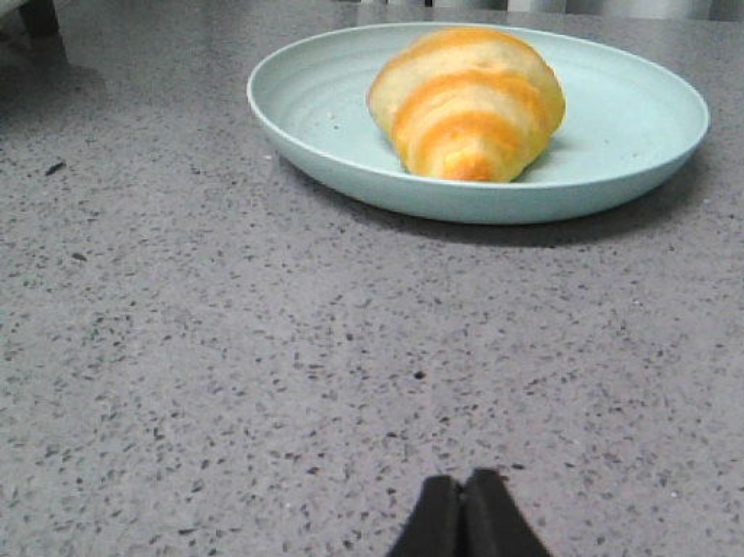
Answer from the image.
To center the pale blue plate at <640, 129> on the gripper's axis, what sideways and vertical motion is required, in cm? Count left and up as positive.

[-8.6, 4.2]

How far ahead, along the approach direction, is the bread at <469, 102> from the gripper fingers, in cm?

19.1

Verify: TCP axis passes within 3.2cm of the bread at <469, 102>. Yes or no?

No

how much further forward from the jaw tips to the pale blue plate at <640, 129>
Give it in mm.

260

